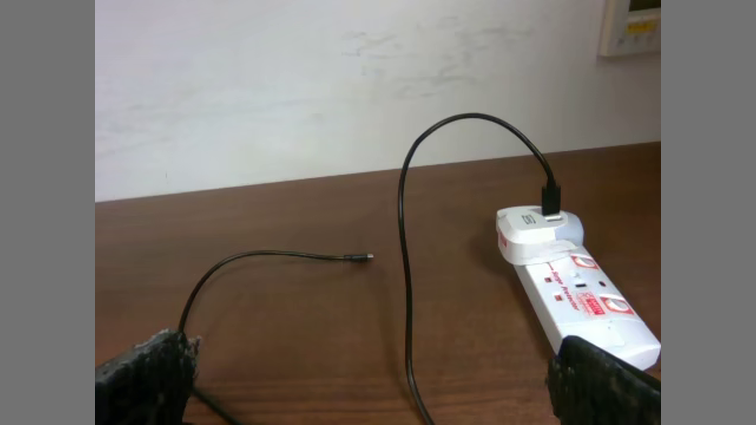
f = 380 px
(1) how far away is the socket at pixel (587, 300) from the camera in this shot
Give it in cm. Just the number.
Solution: 29.6
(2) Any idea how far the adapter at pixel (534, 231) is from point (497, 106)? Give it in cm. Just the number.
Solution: 31.0
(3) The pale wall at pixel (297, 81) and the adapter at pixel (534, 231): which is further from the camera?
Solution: pale wall
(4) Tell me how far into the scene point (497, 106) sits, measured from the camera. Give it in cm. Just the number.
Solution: 58.4
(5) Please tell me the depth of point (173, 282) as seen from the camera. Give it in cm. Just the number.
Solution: 42.0
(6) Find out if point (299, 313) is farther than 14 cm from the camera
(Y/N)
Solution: Y.
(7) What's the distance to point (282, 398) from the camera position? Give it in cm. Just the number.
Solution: 28.0
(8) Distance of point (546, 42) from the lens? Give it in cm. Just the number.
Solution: 54.2
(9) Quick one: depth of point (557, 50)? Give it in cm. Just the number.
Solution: 54.6
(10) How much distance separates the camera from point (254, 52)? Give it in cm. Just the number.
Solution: 53.8
